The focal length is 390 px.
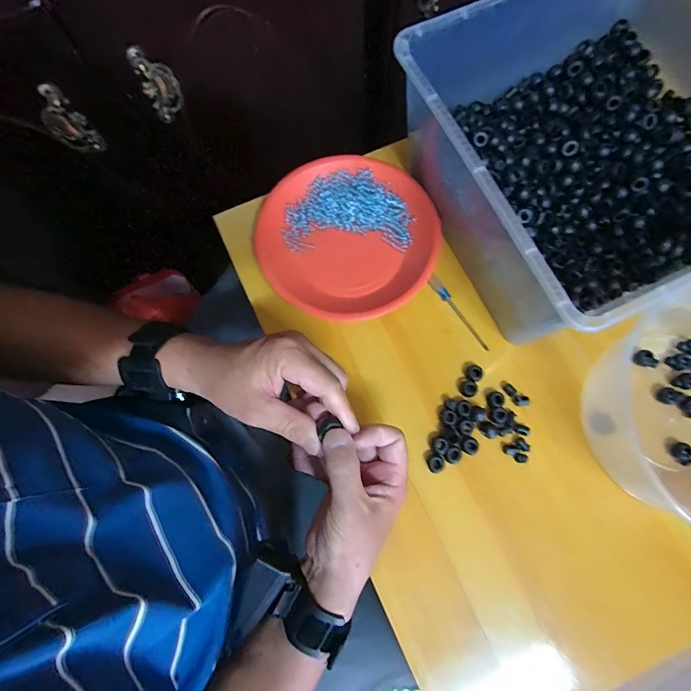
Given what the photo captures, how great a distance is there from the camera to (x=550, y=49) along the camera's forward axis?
0.422 m

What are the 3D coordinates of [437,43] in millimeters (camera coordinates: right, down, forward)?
(83, -271, 366)

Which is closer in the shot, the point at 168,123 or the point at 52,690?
the point at 52,690

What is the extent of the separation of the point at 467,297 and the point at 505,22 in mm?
252

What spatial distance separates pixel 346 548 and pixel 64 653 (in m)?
0.166

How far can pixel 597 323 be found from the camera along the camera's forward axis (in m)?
0.273

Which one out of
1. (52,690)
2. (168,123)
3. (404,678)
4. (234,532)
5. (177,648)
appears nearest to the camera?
(52,690)

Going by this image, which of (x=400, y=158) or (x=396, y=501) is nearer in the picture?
(x=396, y=501)

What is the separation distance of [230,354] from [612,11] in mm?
506

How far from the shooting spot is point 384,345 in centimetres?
42.3

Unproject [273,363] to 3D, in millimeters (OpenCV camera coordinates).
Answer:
(-54, 14, 291)

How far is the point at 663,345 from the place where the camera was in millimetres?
409

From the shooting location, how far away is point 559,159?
41.0 cm

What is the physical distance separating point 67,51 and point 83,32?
26mm

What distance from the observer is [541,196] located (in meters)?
0.410

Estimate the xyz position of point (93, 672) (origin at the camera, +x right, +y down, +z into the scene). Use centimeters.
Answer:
(-13.6, 17.7, 19.9)

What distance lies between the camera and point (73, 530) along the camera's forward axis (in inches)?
8.89

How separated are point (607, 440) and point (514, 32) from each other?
0.406 metres

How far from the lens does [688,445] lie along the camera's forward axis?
37.2 centimetres

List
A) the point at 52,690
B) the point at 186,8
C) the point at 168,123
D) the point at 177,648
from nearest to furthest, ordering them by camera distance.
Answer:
the point at 52,690 → the point at 177,648 → the point at 186,8 → the point at 168,123

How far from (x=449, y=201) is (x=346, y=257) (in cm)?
13.2

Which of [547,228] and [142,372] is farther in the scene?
[547,228]

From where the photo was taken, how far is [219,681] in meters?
0.294
